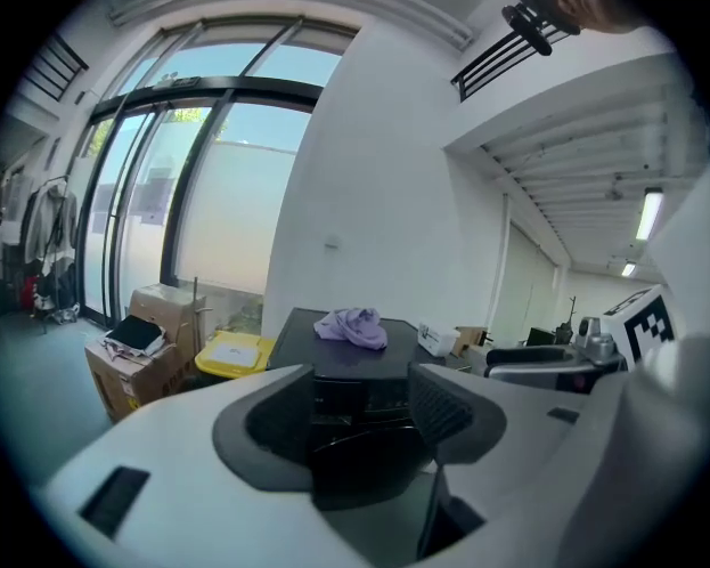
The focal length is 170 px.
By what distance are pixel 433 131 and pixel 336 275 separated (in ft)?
5.335

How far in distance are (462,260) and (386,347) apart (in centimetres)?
137.1

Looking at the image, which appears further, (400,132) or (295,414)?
(400,132)

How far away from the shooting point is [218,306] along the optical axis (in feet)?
3.893

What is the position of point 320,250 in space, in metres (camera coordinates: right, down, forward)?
(-0.224, -0.220, 1.097)

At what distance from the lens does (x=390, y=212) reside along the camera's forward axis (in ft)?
3.919

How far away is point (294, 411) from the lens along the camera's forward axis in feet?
0.286

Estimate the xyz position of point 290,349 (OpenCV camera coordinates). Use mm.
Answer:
(-168, 169, 414)

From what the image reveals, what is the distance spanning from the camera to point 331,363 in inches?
15.39

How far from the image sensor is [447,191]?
1320 millimetres

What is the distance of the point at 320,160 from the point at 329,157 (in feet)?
0.221

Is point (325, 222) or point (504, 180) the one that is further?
point (504, 180)

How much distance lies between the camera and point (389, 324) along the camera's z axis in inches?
31.19

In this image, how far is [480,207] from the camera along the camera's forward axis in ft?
4.832

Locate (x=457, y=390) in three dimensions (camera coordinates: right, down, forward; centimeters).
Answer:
(4.7, 5.0, 6.4)

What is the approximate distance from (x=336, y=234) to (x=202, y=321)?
3.486ft

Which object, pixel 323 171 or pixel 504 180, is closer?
pixel 323 171

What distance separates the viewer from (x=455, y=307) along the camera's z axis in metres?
1.500

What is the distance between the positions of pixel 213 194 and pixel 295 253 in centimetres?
91.7

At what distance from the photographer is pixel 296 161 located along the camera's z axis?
95.9cm

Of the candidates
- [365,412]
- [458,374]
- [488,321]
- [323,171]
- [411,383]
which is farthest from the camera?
[488,321]

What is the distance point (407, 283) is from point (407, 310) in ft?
0.732

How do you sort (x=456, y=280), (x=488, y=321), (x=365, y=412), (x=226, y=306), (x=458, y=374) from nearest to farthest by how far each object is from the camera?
(x=458, y=374)
(x=365, y=412)
(x=226, y=306)
(x=456, y=280)
(x=488, y=321)
